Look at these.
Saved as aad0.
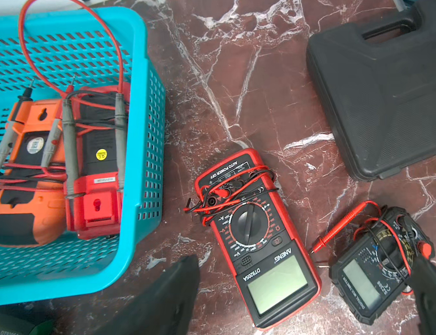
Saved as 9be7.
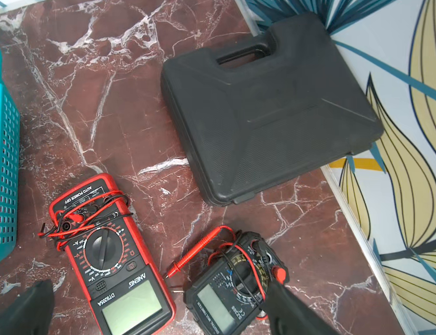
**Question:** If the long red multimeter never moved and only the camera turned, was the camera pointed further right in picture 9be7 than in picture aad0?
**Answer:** yes

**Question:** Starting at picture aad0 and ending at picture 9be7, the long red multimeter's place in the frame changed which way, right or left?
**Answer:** left

